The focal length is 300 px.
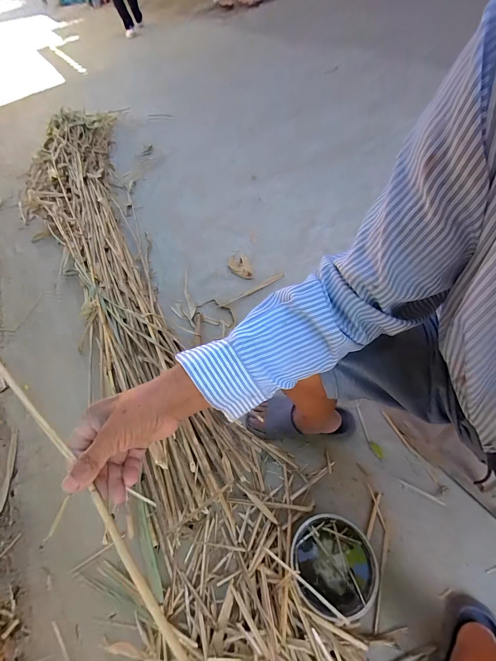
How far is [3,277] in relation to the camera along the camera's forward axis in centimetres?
142.0

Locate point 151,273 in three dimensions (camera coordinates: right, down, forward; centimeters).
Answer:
(-39.9, -23.4, 123.9)

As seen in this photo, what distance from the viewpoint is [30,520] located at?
2.572ft

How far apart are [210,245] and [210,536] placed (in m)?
1.083

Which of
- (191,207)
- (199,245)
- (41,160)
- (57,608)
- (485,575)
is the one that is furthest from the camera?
(41,160)

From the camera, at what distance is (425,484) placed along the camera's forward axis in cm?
70.1

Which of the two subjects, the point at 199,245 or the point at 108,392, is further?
the point at 199,245

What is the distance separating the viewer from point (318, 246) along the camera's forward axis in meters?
1.200

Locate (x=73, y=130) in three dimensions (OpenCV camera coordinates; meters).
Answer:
(-1.103, -1.264, 1.901)

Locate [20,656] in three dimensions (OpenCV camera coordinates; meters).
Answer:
(-0.478, 0.687, 0.633)

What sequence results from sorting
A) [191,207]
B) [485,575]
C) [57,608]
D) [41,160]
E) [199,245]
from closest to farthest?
[485,575] < [57,608] < [199,245] < [191,207] < [41,160]

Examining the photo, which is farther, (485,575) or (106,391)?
(106,391)

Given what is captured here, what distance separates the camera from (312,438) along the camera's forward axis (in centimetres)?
79.1

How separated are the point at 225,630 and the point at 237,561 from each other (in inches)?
4.29

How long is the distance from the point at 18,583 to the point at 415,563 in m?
0.900

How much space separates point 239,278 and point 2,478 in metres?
0.954

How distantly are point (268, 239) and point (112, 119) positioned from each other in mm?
1824

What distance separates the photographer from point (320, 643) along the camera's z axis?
22.17 inches

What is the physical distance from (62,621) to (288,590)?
50.6cm

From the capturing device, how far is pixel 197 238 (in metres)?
1.367

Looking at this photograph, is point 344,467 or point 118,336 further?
point 118,336

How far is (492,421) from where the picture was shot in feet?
0.980

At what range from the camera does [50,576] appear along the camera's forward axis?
698 mm
